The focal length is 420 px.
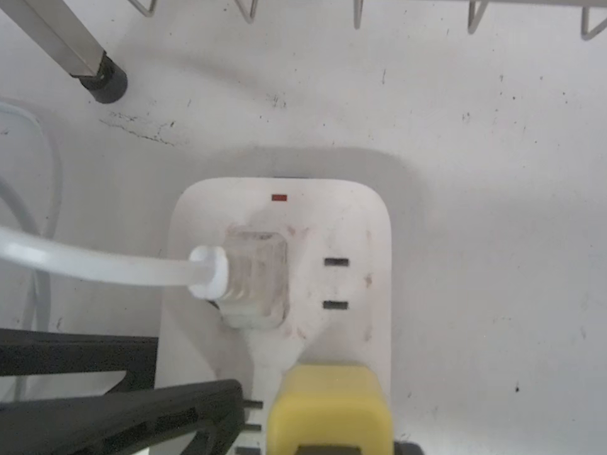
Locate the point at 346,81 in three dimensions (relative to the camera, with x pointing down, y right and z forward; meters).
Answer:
(-0.058, 0.018, 0.180)

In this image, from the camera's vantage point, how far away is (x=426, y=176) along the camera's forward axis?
0.17 m

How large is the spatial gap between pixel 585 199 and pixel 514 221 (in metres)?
0.03

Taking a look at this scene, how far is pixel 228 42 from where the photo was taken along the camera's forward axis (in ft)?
0.60

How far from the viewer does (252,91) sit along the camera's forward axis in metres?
0.18

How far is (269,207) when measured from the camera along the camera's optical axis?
0.14 meters

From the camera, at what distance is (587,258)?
16.8cm

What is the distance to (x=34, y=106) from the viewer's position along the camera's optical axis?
180 millimetres

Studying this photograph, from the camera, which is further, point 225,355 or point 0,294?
point 0,294

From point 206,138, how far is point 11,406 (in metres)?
0.12

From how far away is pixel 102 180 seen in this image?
175mm

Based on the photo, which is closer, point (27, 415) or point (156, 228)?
point (27, 415)

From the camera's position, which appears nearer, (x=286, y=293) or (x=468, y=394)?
(x=286, y=293)

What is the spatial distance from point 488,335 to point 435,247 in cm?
3.6

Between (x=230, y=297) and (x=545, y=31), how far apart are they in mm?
168

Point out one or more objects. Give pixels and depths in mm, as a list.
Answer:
- yellow plug (329, 408): 80 mm
- white plug (253, 278): 117 mm
- white power strip (354, 245): 137 mm

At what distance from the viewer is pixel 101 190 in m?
0.17

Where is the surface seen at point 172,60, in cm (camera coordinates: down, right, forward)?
(-6.9, -5.8, 18.2)
